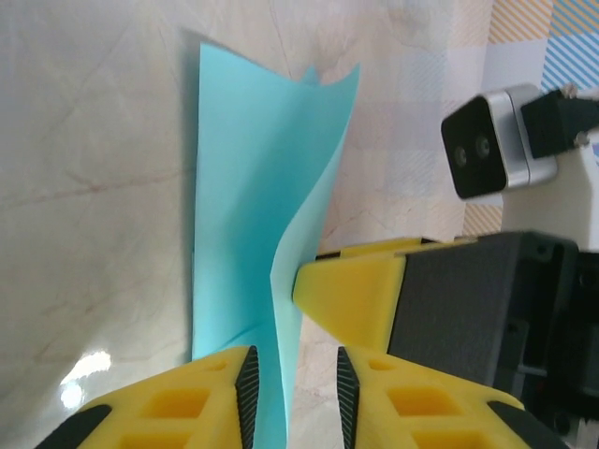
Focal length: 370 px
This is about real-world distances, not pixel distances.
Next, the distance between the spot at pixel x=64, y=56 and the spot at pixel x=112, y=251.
around 4.5 cm
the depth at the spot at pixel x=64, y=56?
around 7.7 cm
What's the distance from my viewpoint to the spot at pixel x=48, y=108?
around 7.5 cm
